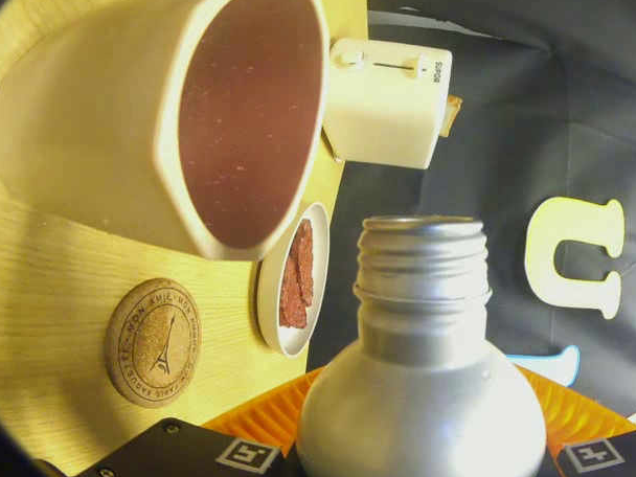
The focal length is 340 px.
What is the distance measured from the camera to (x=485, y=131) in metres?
0.69

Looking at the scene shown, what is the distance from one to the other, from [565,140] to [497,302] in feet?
1.67

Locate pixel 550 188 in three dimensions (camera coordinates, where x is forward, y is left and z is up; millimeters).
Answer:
(648, -525, 135)

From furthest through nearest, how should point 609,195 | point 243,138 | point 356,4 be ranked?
point 609,195 > point 356,4 > point 243,138

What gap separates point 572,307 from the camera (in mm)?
595

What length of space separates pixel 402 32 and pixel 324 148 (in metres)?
0.62

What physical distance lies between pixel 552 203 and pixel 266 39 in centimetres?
77.3

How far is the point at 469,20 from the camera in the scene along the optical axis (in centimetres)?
74.8

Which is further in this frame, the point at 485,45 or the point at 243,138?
the point at 485,45

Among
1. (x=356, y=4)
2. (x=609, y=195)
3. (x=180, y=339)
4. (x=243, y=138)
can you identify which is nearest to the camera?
(x=243, y=138)

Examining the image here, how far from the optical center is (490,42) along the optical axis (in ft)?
2.40

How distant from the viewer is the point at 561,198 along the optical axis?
635 millimetres

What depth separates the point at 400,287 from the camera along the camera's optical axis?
73 millimetres

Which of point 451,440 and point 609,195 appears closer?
point 451,440

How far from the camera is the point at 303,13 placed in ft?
0.23

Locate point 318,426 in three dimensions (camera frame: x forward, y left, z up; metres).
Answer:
(0.077, 0.004, -0.055)

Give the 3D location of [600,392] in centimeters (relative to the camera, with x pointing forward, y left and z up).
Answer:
(55.2, -66.0, -46.7)

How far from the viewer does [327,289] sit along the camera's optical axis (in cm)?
66.5

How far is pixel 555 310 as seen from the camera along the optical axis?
1.986ft

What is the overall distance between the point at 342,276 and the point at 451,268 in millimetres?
600

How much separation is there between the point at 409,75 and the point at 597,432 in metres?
0.39

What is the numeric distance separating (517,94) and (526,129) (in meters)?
0.12

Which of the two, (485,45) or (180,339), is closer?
(180,339)
